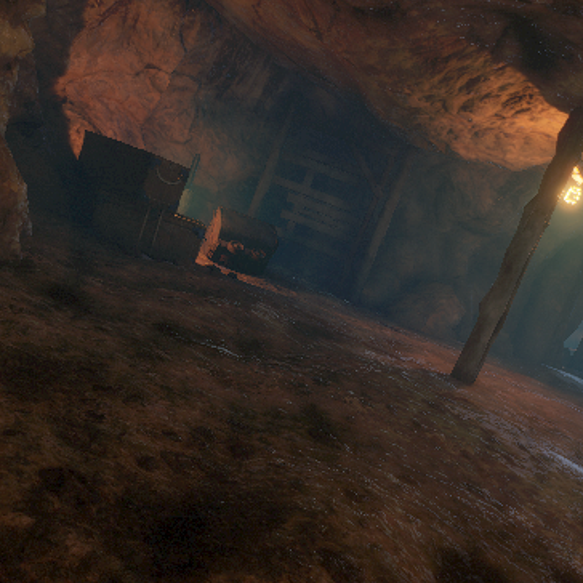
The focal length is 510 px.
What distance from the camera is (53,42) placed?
403 inches

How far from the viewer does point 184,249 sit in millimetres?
9801

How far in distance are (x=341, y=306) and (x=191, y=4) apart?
24.1 feet

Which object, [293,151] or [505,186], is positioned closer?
[505,186]

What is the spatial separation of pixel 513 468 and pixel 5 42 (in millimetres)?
7489

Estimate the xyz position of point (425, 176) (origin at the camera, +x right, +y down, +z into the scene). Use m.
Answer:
(3.84, -3.29, 15.19)

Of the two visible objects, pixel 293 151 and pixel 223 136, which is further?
pixel 293 151

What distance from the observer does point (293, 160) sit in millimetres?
14543

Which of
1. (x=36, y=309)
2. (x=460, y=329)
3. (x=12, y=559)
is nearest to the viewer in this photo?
(x=12, y=559)

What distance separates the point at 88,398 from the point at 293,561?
1.73 meters

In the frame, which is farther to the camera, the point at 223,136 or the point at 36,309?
the point at 223,136

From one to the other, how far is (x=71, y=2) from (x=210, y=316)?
714cm

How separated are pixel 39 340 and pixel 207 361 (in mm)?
1522

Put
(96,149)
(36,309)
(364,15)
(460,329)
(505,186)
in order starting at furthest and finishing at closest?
1. (460,329)
2. (505,186)
3. (96,149)
4. (364,15)
5. (36,309)

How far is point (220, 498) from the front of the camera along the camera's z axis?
2.56m

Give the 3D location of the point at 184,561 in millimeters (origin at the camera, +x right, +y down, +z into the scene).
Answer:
(-429, 1083, 1993)

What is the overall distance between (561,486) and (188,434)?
3.81 meters

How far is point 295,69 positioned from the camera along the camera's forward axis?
13231 millimetres

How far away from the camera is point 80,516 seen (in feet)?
6.71

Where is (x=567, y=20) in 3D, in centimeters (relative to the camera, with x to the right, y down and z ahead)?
(329, -323, 642)

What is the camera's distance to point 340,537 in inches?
96.5

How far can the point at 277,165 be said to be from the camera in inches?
572

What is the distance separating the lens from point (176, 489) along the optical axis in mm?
2555
